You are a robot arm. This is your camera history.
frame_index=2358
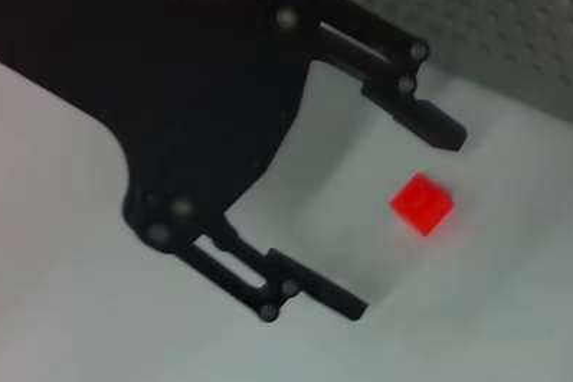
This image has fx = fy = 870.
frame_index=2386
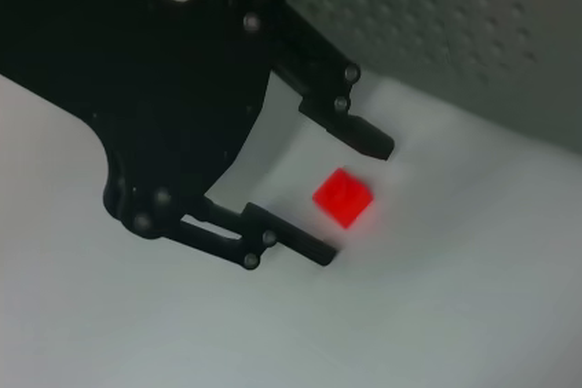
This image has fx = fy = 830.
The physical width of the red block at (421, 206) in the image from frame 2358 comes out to 0.018 meters.
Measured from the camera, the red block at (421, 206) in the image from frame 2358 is 0.307 meters away.
